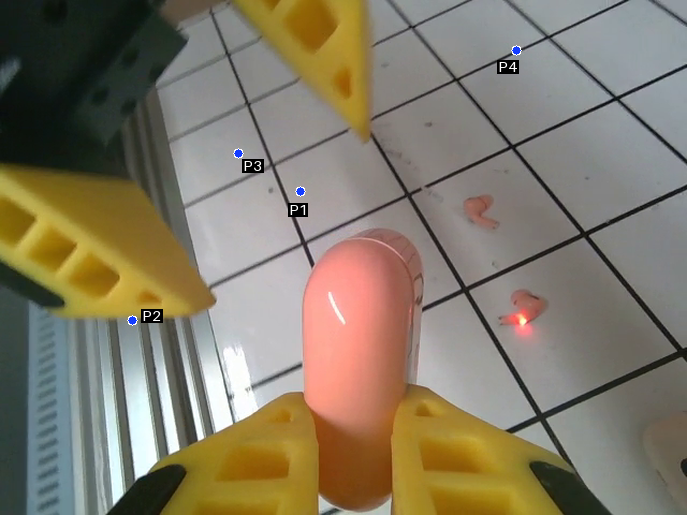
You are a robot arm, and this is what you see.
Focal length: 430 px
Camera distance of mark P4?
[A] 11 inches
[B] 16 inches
[B]
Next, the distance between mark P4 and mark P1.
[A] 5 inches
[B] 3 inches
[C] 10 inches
[C]
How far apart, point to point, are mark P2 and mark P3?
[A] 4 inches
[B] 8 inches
[B]
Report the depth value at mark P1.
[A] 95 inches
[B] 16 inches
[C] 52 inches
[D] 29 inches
[B]
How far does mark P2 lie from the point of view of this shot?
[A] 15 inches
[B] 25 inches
[A]
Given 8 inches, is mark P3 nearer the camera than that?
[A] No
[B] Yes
[A]
